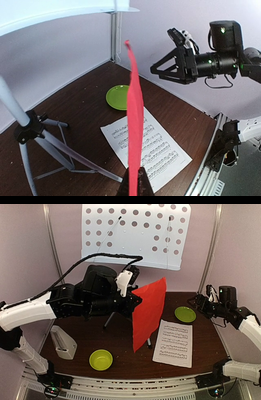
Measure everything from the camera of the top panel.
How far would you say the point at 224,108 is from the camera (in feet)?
1.919

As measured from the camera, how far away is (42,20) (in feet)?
0.246

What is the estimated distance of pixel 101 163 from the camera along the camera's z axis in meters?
0.417

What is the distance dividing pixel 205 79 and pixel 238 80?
15.5cm

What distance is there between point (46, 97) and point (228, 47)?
73.2cm

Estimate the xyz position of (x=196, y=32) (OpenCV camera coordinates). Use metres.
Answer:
(0.264, -0.291, 0.488)

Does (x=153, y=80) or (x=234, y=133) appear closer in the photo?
(x=234, y=133)

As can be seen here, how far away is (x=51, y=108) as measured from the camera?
1.793 feet

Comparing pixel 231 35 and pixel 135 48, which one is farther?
pixel 135 48

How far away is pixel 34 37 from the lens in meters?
0.414

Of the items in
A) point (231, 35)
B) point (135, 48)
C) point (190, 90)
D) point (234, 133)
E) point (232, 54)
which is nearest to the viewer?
point (231, 35)

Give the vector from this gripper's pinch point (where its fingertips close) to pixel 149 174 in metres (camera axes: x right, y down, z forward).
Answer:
(0.048, 0.181, 0.312)

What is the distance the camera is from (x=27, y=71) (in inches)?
17.99

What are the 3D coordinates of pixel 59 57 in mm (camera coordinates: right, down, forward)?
(-354, -211, 568)

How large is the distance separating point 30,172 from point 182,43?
0.453m

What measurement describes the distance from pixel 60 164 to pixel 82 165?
7.9 centimetres

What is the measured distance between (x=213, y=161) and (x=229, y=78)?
354 millimetres

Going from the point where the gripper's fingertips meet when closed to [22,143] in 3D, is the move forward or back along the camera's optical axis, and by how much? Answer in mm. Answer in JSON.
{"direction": "forward", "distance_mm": 76}

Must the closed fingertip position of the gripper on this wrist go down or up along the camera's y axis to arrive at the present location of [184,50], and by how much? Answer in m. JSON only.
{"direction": "up", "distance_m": 0.160}

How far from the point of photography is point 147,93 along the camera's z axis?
0.658m

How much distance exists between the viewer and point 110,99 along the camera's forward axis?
595 mm

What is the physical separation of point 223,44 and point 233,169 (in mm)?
482

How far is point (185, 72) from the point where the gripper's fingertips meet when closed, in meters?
0.253

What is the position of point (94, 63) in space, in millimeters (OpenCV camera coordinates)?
(-239, -230, 775)

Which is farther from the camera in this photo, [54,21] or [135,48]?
[135,48]

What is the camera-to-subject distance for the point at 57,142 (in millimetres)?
206

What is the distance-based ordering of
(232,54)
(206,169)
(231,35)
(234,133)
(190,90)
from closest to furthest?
(231,35), (232,54), (234,133), (206,169), (190,90)
